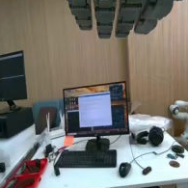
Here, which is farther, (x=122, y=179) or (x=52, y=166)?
(x=52, y=166)

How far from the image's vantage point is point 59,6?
8.366 ft

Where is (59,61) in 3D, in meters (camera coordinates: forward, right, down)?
(2.628, -0.691, -0.494)

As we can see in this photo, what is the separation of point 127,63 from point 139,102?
2.126 ft

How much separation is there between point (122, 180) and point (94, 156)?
0.876 ft

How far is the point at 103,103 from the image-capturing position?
1.083 m

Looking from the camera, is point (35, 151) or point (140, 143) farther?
point (35, 151)

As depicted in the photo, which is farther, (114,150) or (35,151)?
(35,151)

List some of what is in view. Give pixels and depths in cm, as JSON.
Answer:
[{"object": "table", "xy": [78, 179], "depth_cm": 81.8}, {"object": "wall", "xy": [30, 35], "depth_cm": 258.9}]

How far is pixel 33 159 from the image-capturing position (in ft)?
3.444

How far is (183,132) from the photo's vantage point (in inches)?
99.52

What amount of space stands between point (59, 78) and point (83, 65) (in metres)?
0.519

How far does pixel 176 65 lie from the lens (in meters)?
2.485

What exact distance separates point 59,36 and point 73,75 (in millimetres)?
652

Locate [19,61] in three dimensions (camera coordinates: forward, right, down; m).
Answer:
(1.158, -0.653, -0.218)

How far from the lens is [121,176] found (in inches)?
31.21

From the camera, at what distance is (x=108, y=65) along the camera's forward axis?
103.79 inches

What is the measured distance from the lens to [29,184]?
0.809 m
